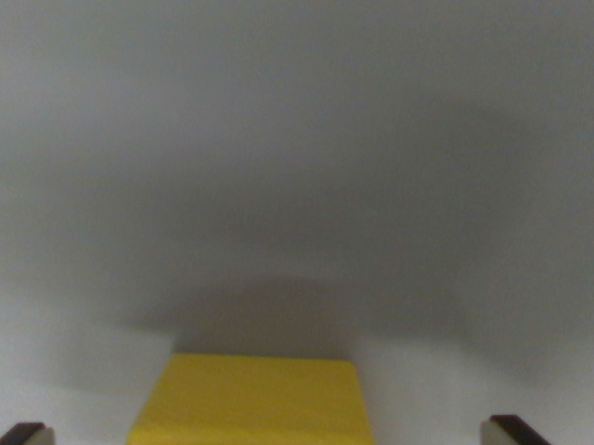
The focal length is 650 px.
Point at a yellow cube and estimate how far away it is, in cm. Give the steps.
Pixel: (213, 403)
Opposite edges: (146, 403), (363, 403)
Size in the image = 363 − 146 = 217 px
Actual size ≈ 4.3 cm
Depth = focal length × actual size ÷ size in the image = 650 × 4.3 ÷ 217 = 12.9 cm
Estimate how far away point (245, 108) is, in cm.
14.9
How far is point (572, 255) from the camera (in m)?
0.151
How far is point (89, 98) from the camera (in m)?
0.149
